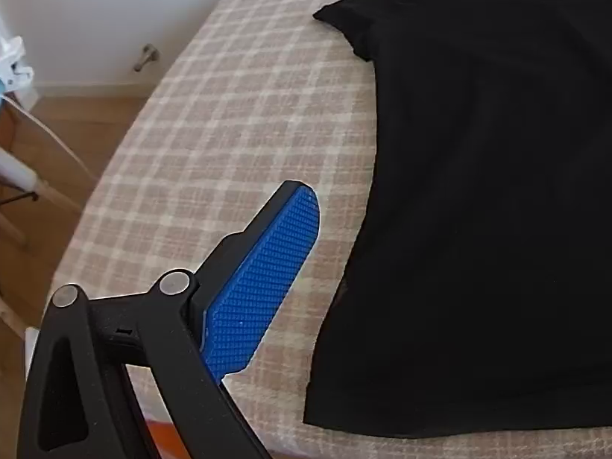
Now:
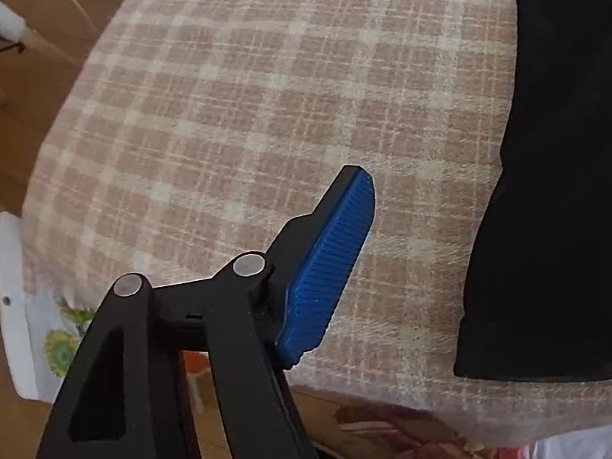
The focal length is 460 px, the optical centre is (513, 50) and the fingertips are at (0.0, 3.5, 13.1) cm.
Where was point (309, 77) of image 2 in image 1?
[229, 221]
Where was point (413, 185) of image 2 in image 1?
[290, 295]
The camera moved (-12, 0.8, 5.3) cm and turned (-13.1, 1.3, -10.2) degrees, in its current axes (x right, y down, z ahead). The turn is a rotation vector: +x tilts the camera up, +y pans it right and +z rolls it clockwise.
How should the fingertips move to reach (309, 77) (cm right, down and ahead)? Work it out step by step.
Match in image 1: (229, 221)
Lens distortion: too large to triangulate
Depth by eye ≈ 24.0 cm
Right of the camera ≈ -11.4 cm
Down from the camera ≈ 1.5 cm
Offset = (right, down, depth) − fingertips = (-11.4, 1.5, 24.0) − (0.0, 3.5, 13.1) = (-11.4, -2.0, 10.9) cm
Between the fingers? no
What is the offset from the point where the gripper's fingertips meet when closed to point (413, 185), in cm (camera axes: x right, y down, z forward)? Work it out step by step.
Match in image 1: (290, 295)
Lens distortion: too large to triangulate
Depth by eye ≈ 20.6 cm
Right of the camera ≈ -4.7 cm
Down from the camera ≈ 6.4 cm
Offset = (right, down, depth) − fingertips = (-4.7, 6.4, 20.6) − (0.0, 3.5, 13.1) = (-4.7, 2.9, 7.5) cm
Between the fingers? no
